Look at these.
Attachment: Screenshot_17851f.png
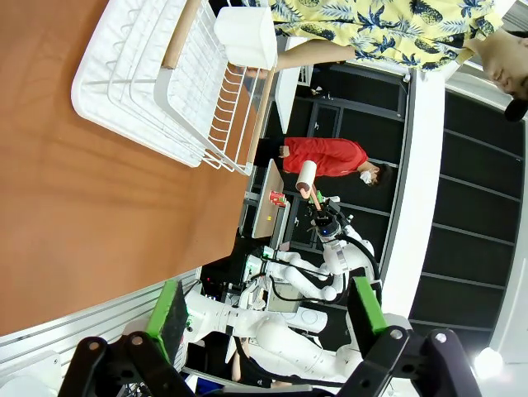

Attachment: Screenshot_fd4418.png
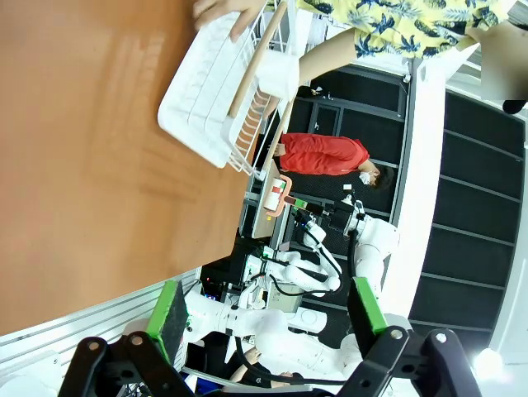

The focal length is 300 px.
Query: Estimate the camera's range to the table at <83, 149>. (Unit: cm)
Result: 31cm
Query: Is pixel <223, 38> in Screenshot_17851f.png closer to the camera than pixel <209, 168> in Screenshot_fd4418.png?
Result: yes
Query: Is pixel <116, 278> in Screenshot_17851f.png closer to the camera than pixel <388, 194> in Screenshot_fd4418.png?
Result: yes
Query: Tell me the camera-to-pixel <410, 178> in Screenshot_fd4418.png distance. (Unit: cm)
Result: 339cm
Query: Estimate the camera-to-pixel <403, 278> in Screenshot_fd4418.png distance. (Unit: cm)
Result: 333cm
